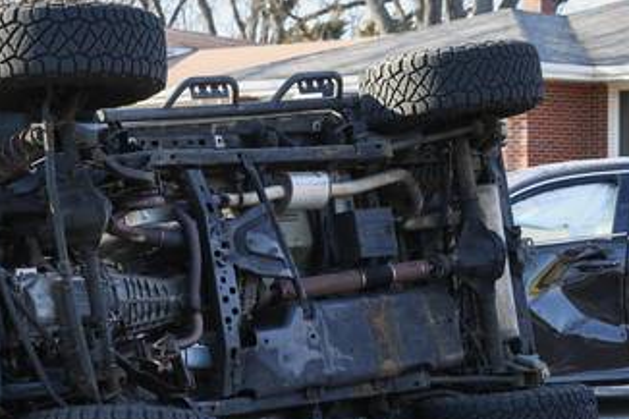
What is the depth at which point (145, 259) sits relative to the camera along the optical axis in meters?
9.46

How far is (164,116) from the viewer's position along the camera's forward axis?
378 inches

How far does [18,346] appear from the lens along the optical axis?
8858 mm

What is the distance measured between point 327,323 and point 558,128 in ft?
72.2

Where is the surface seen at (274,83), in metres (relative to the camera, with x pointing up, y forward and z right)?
(2.14, 34.53, -0.68)

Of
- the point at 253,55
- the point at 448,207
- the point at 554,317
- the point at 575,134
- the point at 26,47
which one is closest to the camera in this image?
the point at 26,47

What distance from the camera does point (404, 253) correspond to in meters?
10.4

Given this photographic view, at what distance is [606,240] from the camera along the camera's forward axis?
41.0 ft

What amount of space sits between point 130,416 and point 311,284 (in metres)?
1.57

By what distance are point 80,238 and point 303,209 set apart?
1.41m

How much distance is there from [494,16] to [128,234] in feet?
83.8

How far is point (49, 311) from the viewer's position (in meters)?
8.84

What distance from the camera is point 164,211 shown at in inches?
370

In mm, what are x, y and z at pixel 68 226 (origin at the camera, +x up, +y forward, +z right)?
(-76, 8813, -1080)

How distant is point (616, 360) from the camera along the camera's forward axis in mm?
12357

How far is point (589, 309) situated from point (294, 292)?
3349mm

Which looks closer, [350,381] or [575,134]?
[350,381]

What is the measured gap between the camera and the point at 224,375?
30.6 feet

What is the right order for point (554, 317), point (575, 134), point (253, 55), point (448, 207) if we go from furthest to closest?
point (253, 55) > point (575, 134) > point (554, 317) > point (448, 207)

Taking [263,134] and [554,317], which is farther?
[554,317]

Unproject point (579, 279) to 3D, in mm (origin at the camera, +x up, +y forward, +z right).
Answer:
(-429, 12447, 1634)

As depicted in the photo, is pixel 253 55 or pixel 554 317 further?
pixel 253 55

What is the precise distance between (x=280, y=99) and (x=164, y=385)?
1653 mm
